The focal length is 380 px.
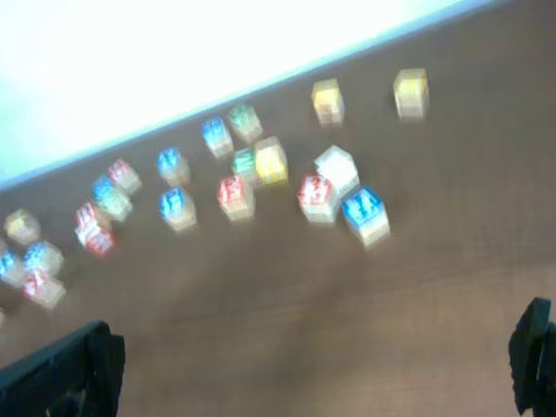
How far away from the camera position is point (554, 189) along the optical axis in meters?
0.309

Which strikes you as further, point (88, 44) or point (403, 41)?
point (88, 44)

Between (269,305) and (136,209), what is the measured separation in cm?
29.4

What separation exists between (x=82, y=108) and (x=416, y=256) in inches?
24.21

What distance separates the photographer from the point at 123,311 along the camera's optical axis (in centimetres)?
43.9

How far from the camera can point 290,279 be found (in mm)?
369

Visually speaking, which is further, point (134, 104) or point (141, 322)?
point (134, 104)

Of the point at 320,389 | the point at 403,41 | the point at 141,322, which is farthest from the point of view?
the point at 403,41

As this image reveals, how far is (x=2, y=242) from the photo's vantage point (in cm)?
65.4

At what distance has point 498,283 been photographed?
0.929ft

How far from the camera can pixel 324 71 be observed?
1.909ft

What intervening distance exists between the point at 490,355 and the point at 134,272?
39.2 cm

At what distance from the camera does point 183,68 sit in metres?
0.613

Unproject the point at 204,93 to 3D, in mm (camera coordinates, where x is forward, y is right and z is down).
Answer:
(645, -124, -196)

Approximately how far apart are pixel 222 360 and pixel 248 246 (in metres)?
0.124

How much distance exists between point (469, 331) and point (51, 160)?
2.583 ft

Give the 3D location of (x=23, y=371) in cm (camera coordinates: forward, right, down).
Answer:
(6.9, -4.5, 2.9)

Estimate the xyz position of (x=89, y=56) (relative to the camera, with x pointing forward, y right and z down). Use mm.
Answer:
(599, -292, -238)

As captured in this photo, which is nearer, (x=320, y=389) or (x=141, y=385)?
(x=320, y=389)

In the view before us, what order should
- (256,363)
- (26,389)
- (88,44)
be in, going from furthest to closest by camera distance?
(88,44)
(256,363)
(26,389)

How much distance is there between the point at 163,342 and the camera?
387mm

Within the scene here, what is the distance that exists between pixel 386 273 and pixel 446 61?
31.3 cm

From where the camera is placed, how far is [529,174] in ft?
1.076
